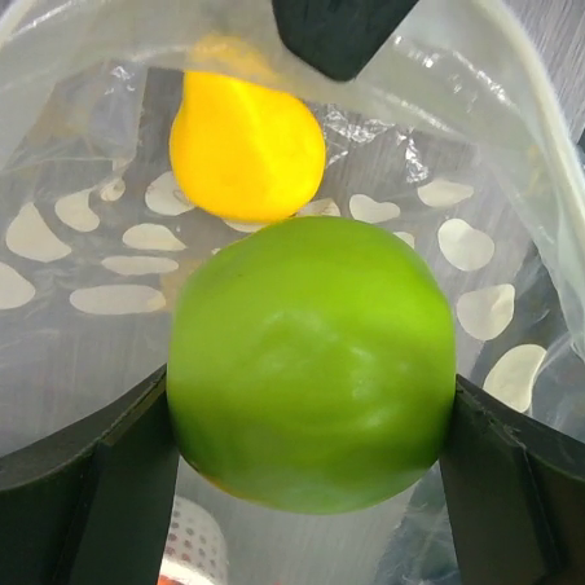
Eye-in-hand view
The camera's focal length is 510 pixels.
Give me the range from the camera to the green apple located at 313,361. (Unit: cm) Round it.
10 centimeters
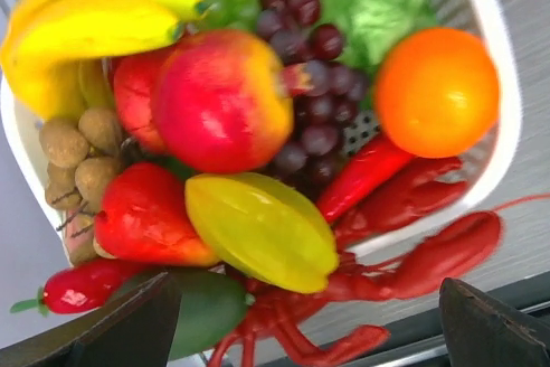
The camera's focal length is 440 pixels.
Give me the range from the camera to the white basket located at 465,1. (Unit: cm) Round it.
27 centimeters
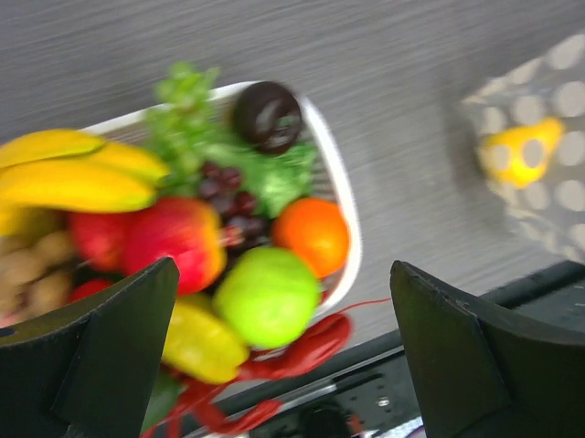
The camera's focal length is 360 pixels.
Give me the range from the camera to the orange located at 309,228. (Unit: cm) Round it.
31 centimeters
